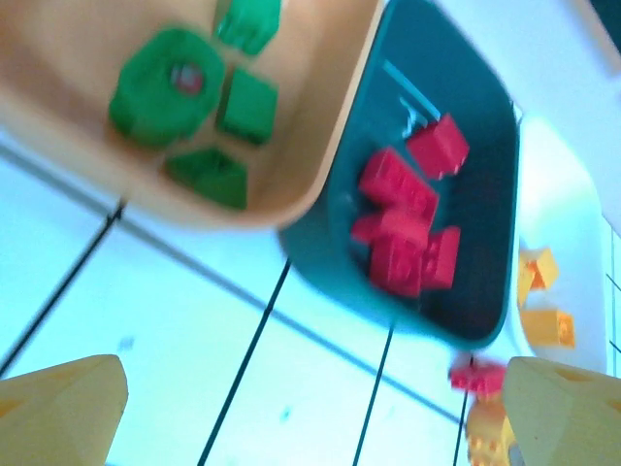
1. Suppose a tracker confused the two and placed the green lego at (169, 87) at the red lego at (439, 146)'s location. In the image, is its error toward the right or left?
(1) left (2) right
(2)
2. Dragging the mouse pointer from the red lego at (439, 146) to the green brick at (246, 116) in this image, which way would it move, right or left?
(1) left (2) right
(1)
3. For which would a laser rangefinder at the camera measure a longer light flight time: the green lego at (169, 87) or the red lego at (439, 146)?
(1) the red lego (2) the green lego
(1)
